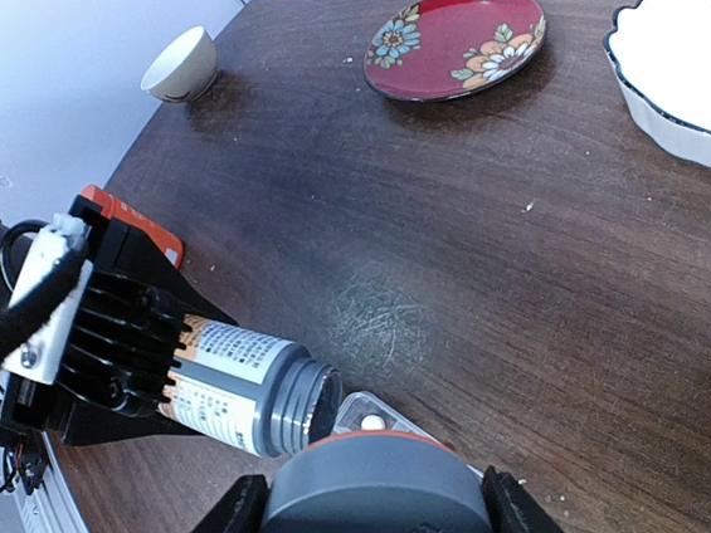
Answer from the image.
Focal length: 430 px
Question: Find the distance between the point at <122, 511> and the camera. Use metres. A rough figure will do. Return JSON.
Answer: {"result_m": 0.29}

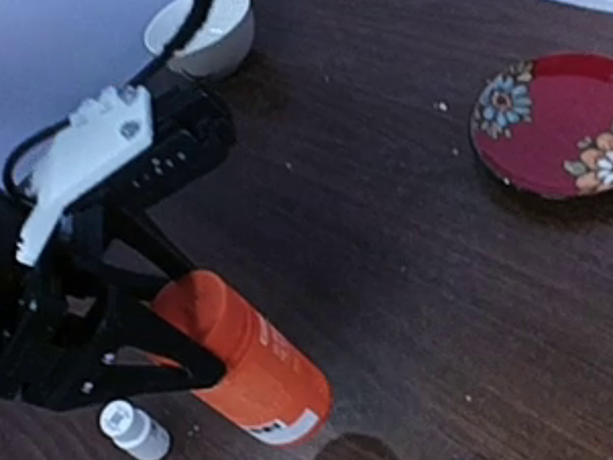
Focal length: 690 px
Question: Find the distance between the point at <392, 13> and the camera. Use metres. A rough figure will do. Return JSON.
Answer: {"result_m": 0.69}

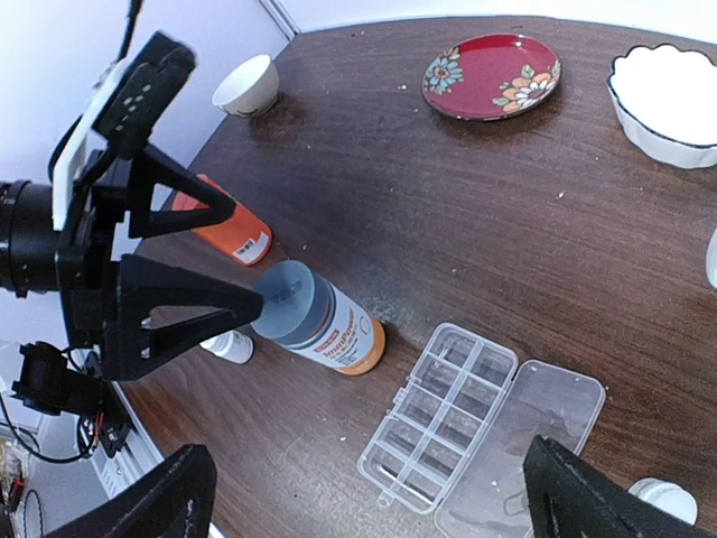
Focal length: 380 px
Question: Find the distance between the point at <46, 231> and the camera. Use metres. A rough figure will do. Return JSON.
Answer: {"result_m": 0.13}

